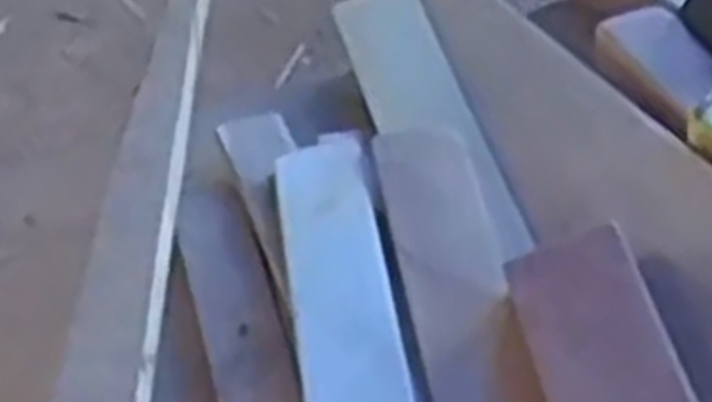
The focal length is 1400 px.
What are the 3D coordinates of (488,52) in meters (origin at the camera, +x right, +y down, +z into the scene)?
(0.068, -0.077, 0.735)

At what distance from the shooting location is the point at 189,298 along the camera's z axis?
648 mm

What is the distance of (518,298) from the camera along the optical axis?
1.853 feet

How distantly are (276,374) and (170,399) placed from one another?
4.7 centimetres

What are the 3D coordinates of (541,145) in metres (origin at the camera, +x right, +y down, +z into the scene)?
(0.088, -0.026, 0.676)

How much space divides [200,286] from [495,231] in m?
0.140

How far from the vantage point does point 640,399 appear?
523 millimetres

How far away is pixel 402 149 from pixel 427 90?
6.5 centimetres

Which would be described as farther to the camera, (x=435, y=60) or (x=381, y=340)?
(x=435, y=60)

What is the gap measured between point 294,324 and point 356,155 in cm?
11.2

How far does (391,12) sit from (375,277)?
231mm

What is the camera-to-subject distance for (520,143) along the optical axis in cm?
68.4

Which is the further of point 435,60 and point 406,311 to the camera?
point 435,60

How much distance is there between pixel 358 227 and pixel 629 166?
125mm

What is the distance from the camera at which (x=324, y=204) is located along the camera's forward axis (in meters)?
0.659

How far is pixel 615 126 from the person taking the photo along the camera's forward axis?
66.2 centimetres

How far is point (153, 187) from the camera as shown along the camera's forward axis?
630 mm

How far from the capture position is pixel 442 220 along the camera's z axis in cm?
64.0

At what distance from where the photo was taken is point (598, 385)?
0.531 metres

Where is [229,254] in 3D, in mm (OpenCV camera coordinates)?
(-61, 26, 667)
